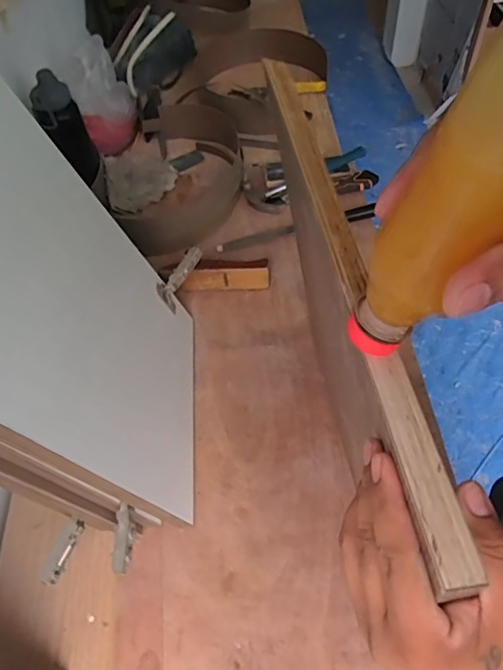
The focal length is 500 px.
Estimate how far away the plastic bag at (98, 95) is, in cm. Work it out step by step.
Edges: (77, 45), (126, 147)
Actual size: about 24.8 cm
Size in the image = sqrt((126 - 77)^2 + (147 - 45)^2) = 113 px
Depth = focal length * actual size / size in the image = 500 * 24.8 / 113 = 109.7 cm
